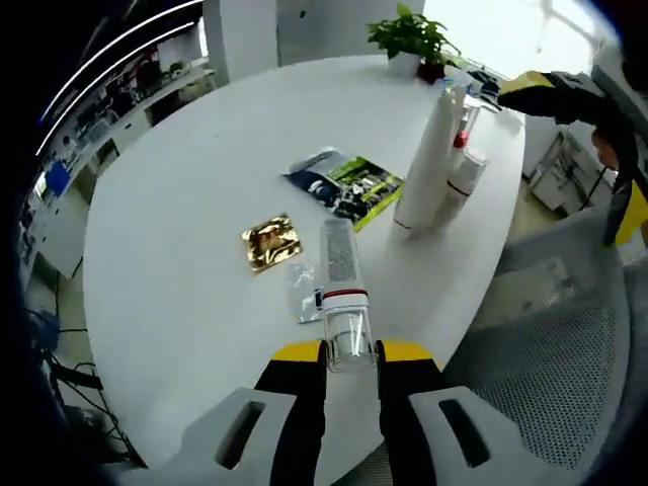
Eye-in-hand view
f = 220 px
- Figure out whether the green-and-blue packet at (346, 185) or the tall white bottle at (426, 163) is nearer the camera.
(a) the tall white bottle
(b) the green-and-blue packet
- (a) the tall white bottle
